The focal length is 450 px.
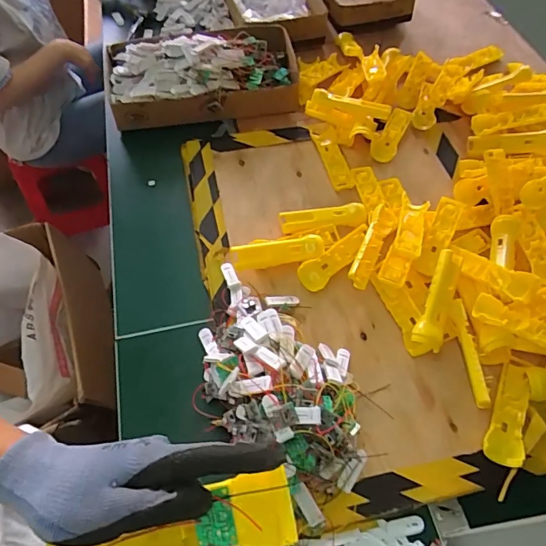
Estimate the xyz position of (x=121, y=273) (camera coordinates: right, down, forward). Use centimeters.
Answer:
(-32.3, 0.1, 96.0)

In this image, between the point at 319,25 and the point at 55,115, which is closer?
the point at 319,25

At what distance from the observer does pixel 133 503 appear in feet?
0.896

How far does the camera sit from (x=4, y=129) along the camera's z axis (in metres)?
1.211

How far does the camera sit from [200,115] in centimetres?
96.9

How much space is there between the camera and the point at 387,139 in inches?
35.98

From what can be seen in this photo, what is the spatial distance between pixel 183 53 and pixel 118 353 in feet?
2.067

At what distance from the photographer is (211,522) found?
11.59 inches

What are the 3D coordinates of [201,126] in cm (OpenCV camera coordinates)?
(-15.6, -32.1, 98.9)

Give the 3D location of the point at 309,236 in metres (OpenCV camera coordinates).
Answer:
(0.063, -0.063, 0.780)

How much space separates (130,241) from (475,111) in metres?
0.754

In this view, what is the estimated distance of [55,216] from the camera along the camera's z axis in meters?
1.635

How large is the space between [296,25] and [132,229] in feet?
1.980

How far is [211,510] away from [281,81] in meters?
0.885

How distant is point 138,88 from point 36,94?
0.459 metres

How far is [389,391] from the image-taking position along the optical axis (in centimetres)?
65.8

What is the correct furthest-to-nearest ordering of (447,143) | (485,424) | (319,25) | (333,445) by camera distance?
(319,25) → (447,143) → (485,424) → (333,445)

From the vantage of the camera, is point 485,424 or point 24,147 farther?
point 24,147

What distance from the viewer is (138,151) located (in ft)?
3.255

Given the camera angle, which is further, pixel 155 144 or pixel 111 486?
pixel 155 144

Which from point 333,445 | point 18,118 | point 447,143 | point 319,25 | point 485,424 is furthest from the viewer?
point 18,118

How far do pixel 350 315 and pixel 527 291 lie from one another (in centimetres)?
26.3

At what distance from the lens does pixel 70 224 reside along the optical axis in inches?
65.90
